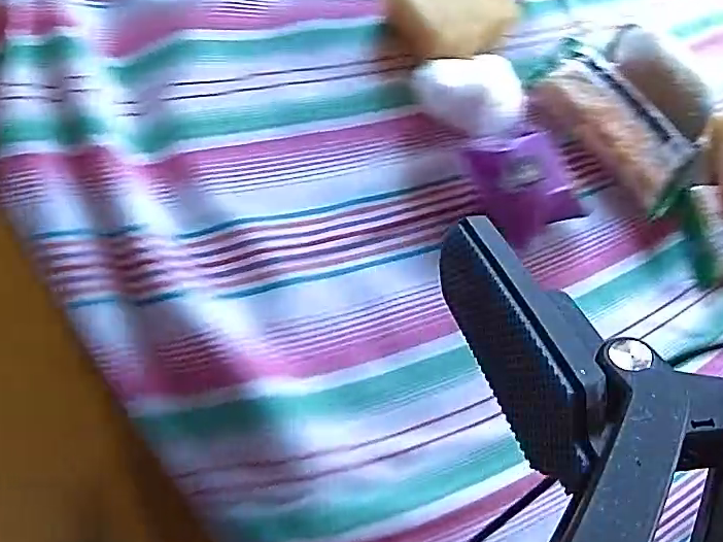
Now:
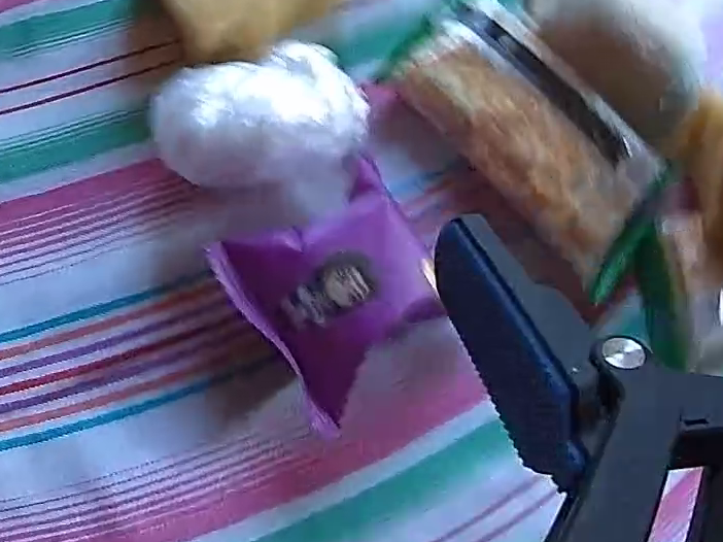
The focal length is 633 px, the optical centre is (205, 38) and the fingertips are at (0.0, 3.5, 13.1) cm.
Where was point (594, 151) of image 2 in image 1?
[652, 135]
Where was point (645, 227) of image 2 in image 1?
[684, 184]
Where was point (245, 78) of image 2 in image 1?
[470, 65]
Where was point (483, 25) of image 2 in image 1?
[586, 61]
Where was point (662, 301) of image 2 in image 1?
[696, 229]
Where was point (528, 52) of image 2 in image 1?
[613, 79]
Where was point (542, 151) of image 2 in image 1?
[622, 132]
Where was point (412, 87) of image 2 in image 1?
[546, 91]
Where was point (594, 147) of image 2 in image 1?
[652, 133]
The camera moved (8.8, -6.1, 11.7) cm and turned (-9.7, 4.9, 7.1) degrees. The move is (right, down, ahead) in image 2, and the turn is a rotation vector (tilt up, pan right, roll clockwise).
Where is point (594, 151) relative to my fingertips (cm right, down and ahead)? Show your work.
Match in image 1: (652, 135)
Lens distortion: significant, but it mostly cancels in the depth
Corrected for the turn = (652, 135) rotated by (9.7, -4.9, -7.1) degrees = (575, -24)
Shift in y = -24 - 151 = -175 px
Pixels from centre = -24 - 38 = -62 px
Depth = (focal length · move down - pixels from centre · move ahead) / shift = (633 · (-6.1) - (-62) · 11.7) / (-175) = (-3861.3 - (-725.4)) / (-175) = -3135.9 / (-175) = 17.9 cm
Right of the camera ≈ 12.9 cm
Down from the camera ≈ 3.8 cm
From the fingertips = (right, down, depth) - fingertips = (12.9, 3.8, 17.9) - (0.0, 3.5, 13.1) = (12.9, 0.3, 4.8) cm
Between the fingers? no
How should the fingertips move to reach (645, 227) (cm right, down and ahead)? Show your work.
Match in image 1: (684, 184)
Lens distortion: significant, but it mostly cancels in the depth
Corrected for the turn = (684, 184) rotated by (9.7, -4.9, -7.1) degrees = (604, 17)
Shift in y = 17 - 227 = -210 px
Pixels from centre = 17 - 38 = -21 px
Depth = (focal length · move down - pixels from centre · move ahead) / shift = (633 · (-6.1) - (-21) · 11.7) / (-210) = (-3861.3 - (-245.7)) / (-210) = -3615.6 / (-210) = 17.2 cm
Right of the camera ≈ 15.2 cm
Down from the camera ≈ 6.5 cm
From the fingertips = (right, down, depth) - fingertips = (15.2, 6.5, 17.2) - (0.0, 3.5, 13.1) = (15.2, 3.0, 4.1) cm
Between the fingers? no
